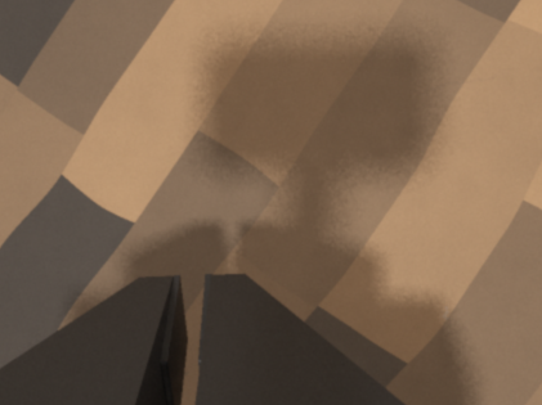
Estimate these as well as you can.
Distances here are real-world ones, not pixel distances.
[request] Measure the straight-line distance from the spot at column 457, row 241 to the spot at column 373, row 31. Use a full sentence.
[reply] Measured in 3D, the distance from the spot at column 457, row 241 to the spot at column 373, row 31 is 2.6 in.
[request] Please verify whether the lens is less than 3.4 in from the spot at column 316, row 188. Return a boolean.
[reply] False
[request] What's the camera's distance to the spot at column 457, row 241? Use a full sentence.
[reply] The spot at column 457, row 241 has a depth from the camera of 5.7 in.
